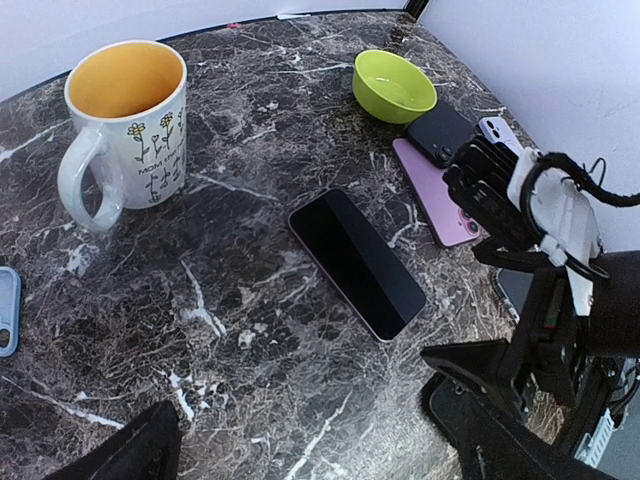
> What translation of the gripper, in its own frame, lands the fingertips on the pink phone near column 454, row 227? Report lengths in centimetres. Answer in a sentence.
It's 15.8 cm to the right, 4.7 cm down and 28.0 cm forward in the gripper's frame.
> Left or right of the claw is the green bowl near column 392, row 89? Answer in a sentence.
For alignment with the green bowl, the direction of travel is right.
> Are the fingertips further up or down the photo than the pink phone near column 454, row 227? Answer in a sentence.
In the photo, the fingertips appear further down.
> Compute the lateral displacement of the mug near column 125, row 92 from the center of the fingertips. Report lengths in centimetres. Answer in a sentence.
To be in line with the mug, the fingertips should slide 15.5 cm to the left.
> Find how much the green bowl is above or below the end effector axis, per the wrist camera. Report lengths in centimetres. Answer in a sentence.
The up/down move of the end effector in its own frame that lines it up with the green bowl is 10.2 cm up.
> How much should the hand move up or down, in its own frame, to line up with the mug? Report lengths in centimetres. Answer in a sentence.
The vertical component of the mug's offset from the gripper axis, in the wrist image, is 10.3 cm up.
